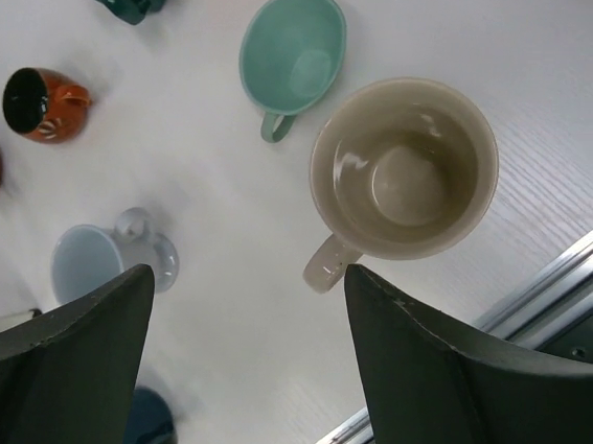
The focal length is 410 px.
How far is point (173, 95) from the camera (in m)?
0.427
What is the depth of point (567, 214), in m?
0.292
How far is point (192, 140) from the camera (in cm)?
41.7
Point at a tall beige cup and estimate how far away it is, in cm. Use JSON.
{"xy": [403, 172], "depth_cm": 33.0}
